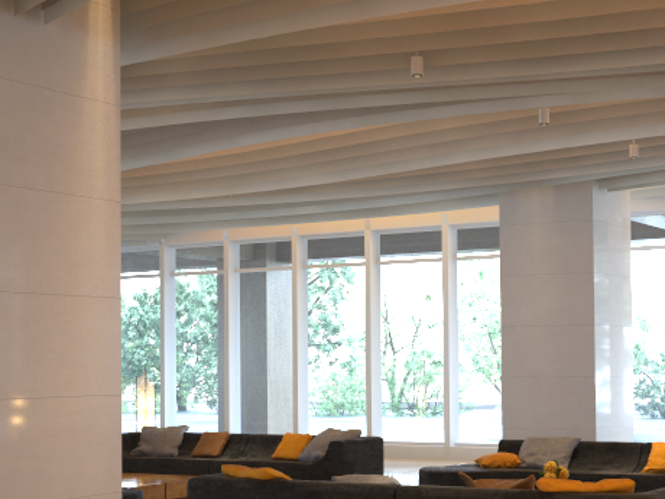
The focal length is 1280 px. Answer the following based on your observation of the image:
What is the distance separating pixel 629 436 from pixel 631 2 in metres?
8.52

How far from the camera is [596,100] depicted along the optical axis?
10.2m

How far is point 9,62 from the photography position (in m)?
7.82

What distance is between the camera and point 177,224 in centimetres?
1972

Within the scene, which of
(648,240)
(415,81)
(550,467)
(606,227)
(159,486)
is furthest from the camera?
(648,240)

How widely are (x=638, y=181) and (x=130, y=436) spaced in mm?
7117

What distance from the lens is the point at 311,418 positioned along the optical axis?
20445 mm

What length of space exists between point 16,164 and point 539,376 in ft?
29.4

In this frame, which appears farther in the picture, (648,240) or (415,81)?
(648,240)

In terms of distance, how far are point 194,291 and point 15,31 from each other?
14239mm

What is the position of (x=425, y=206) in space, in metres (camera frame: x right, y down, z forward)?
(1.27, -0.59, 17.41)

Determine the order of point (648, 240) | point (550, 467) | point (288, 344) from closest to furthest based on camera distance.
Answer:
1. point (550, 467)
2. point (648, 240)
3. point (288, 344)

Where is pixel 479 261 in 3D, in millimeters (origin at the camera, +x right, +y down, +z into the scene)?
(2180, 172, 18952)

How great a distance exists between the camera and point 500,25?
8.85 m

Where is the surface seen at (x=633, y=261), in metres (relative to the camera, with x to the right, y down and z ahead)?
(4.19, 0.16, 17.58)

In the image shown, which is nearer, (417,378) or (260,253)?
(417,378)

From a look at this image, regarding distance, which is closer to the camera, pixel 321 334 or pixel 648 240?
pixel 648 240

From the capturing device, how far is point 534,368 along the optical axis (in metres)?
15.4

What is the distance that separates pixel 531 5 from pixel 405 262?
11.0 metres

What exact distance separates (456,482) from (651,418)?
5424 millimetres

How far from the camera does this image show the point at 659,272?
17.3 m

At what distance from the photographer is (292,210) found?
702 inches

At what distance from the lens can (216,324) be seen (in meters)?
21.7
